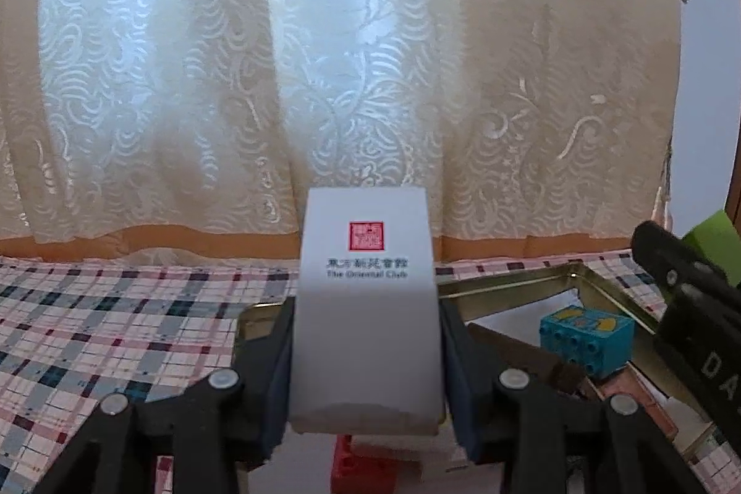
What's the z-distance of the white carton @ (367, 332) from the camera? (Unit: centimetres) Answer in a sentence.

The range from the camera to the white carton @ (367, 332) is 9.8 cm.

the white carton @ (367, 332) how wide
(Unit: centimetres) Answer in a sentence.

The white carton @ (367, 332) measures 4.0 cm across.

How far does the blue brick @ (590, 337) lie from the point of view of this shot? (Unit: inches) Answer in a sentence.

The blue brick @ (590, 337) sits 8.1 in from the camera.

